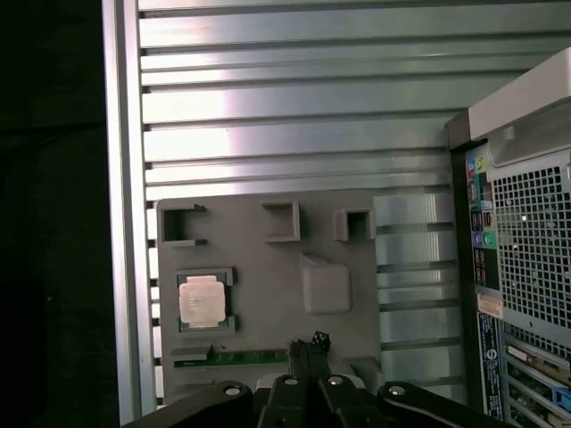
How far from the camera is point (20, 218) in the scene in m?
1.18

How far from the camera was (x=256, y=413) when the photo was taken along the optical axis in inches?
4.46

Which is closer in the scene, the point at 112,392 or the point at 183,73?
the point at 183,73

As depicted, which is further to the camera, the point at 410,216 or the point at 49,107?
the point at 49,107

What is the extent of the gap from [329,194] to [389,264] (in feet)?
0.31

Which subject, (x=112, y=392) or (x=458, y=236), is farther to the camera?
(x=112, y=392)

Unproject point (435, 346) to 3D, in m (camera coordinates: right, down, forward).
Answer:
(0.156, 0.132, 0.362)

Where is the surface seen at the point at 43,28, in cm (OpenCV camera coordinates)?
(-83.5, -65.8, 121.1)

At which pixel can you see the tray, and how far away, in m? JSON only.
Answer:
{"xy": [268, 284], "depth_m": 0.354}

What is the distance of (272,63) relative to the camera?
36.7 centimetres

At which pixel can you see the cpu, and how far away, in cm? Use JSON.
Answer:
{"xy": [202, 298], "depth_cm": 33.8}

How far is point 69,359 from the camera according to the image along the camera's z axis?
1162mm

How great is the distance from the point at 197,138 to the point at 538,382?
378 mm

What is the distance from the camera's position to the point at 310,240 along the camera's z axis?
357mm

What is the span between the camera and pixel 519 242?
0.922 ft

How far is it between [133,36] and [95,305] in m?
1.05

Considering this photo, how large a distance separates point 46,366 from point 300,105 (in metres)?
1.29

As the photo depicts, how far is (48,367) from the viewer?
116.2 centimetres

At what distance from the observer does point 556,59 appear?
0.21 metres
